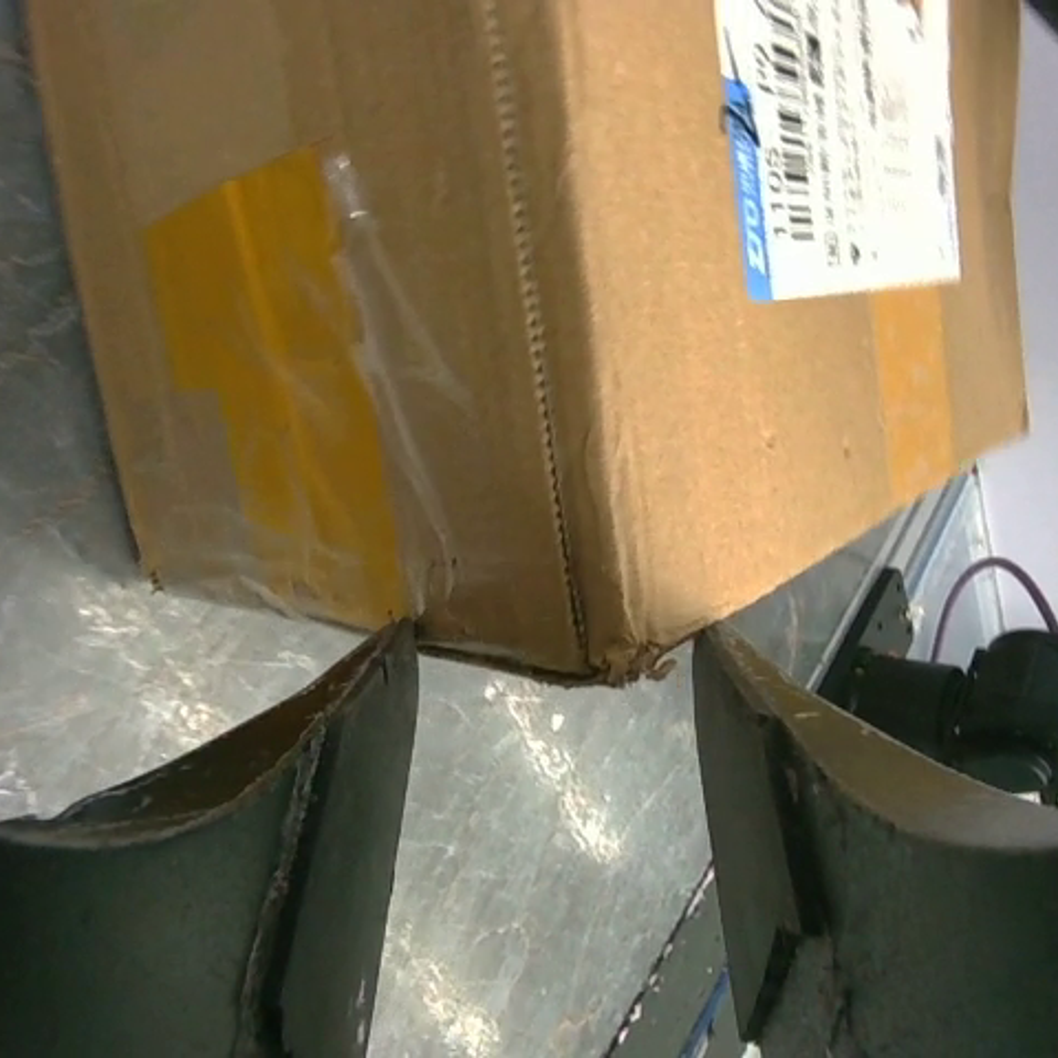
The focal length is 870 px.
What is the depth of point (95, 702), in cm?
21.2
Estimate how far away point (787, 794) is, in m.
0.09
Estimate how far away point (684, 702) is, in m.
0.42
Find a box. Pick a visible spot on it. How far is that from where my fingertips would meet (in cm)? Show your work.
Where the fingertips would meet: pixel (553, 644), depth ≈ 14.9 cm
Box: pixel (510, 287), depth ≈ 12.1 cm
Forward = object depth - fingertip depth = 12.1 - 14.9 = -2.8 cm
Right of the fingertips ≈ -0.6 cm
Down from the fingertips ≈ -5.4 cm
Total distance = √(forward² + right² + down²) = √((-2.8)² + (-0.6)² + (-5.4)²) = 6.1 cm
